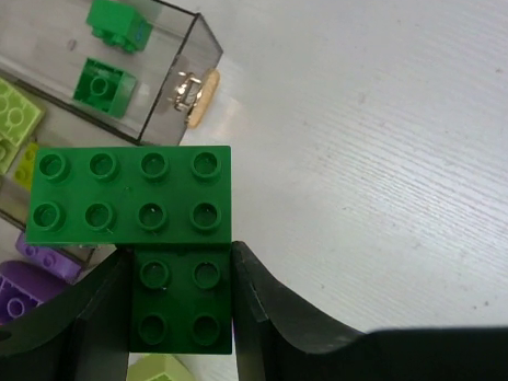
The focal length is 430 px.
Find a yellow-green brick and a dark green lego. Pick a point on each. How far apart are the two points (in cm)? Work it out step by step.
Yellow-green brick: pixel (159, 380), depth ~ 27.7 cm
Dark green lego: pixel (115, 23), depth ~ 27.9 cm
Offset across the image ~ 23.2 cm
Depth offset = 27.9 - 27.7 = 0.2 cm
Total distance = sqrt(offset across the image**2 + depth offset**2) = sqrt(23.2**2 + 0.2**2) = 23.2 cm
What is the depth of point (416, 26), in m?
0.27
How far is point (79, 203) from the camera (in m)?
0.13
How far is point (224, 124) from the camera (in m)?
0.29
